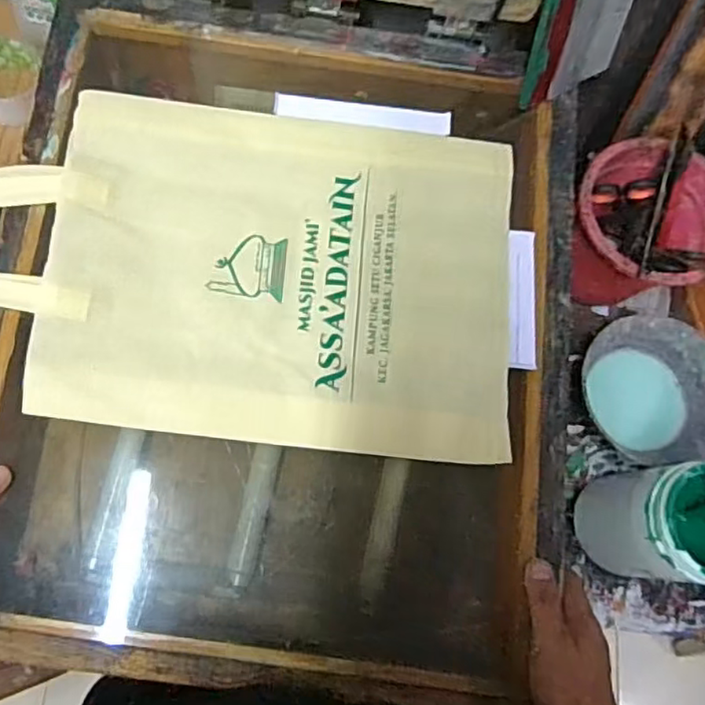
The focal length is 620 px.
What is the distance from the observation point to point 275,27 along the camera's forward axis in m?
0.617

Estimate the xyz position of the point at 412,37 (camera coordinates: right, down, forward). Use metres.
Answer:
(0.050, -0.300, 0.632)

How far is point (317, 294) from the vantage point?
1.785 ft

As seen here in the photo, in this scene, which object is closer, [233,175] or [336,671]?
[336,671]

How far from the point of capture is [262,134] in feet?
1.887

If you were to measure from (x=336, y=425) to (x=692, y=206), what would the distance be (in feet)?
1.502

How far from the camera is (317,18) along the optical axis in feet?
2.030

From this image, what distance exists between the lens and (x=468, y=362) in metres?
0.553

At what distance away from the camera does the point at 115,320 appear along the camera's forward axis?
1.616ft

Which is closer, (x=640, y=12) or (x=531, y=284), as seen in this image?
(x=531, y=284)

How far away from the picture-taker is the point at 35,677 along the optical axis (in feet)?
3.601

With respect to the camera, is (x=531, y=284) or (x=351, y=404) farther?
(x=531, y=284)

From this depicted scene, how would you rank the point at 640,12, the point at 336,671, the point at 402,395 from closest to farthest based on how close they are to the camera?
1. the point at 336,671
2. the point at 402,395
3. the point at 640,12

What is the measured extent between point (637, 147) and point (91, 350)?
56.3cm

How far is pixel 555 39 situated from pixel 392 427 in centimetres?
36.7

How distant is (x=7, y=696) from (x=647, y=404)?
47.54 inches

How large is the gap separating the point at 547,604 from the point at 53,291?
0.456 metres

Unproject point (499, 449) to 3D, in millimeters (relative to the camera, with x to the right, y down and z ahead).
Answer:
(113, 80, 529)

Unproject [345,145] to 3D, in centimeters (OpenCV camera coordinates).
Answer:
(-1.2, -18.8, 59.0)

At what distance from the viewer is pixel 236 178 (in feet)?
1.821

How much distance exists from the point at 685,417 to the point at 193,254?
21.33 inches

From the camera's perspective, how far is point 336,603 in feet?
1.925

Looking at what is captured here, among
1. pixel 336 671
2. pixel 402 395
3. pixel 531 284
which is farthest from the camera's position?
pixel 531 284
